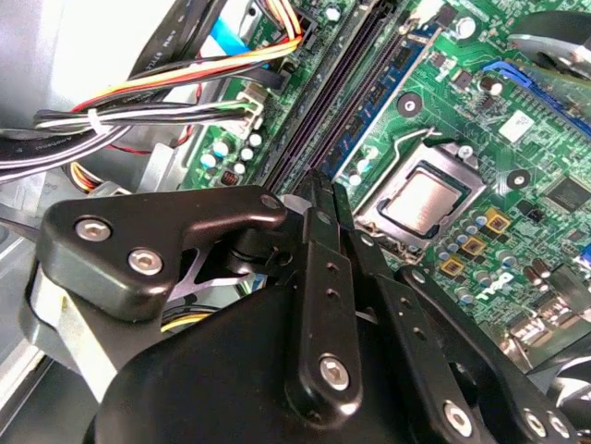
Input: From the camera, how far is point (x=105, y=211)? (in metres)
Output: Approximately 0.081m.
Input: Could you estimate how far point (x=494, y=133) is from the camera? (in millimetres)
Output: Approximately 182mm.
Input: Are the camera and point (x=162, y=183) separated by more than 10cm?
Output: Yes.
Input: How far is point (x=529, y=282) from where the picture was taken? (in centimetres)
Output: Approximately 23.1cm.
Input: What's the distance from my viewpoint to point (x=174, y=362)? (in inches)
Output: Approximately 2.4in.
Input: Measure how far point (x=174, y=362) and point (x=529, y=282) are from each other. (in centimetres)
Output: Approximately 24.2cm.
